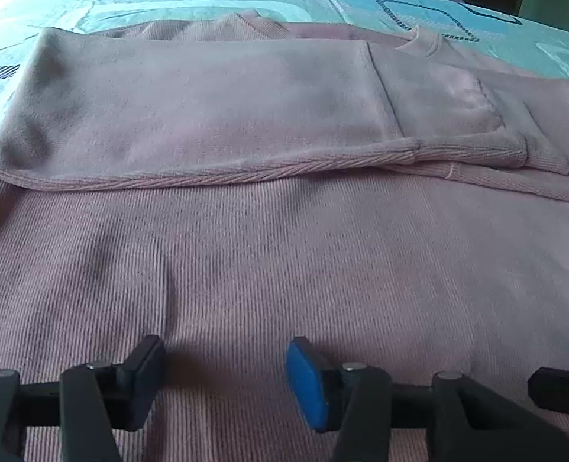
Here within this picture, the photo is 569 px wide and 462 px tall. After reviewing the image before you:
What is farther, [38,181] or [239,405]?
[38,181]

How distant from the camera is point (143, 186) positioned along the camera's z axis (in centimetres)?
20.7

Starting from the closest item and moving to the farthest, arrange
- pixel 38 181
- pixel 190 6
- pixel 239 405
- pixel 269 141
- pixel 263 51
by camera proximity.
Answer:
pixel 239 405, pixel 38 181, pixel 269 141, pixel 263 51, pixel 190 6

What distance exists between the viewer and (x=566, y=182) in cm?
26.8

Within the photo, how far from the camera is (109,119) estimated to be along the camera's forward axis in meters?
0.24

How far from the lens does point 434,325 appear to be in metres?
0.17

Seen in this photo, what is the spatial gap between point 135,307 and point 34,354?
4.4cm

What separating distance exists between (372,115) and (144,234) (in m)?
0.15

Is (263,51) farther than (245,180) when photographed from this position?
Yes

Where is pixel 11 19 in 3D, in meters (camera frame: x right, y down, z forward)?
(-0.290, -0.238, 0.376)

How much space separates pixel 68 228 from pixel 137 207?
0.03m

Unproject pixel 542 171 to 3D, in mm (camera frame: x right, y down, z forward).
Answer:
(185, -43, 273)

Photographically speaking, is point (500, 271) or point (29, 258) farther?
point (500, 271)

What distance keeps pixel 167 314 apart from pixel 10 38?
361 mm

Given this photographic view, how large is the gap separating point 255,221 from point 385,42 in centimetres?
25.8

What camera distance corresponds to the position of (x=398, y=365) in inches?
6.29

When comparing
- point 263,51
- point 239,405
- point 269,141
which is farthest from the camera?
point 263,51

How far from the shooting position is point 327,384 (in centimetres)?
11.0

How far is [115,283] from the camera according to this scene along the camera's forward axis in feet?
0.56

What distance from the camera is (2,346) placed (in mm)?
140

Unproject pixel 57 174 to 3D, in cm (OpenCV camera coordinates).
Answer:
(-11.8, -3.1, 20.9)

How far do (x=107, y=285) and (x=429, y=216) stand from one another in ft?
0.52

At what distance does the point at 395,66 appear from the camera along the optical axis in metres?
0.32
